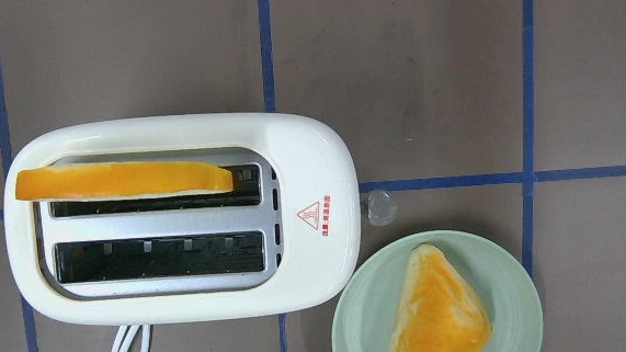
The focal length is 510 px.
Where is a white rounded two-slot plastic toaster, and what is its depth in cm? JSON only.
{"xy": [266, 248], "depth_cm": 31.8}
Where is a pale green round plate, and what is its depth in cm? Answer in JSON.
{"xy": [366, 309], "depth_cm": 49.0}
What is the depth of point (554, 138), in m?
0.48
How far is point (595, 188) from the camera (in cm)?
48.3
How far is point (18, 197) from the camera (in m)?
0.24
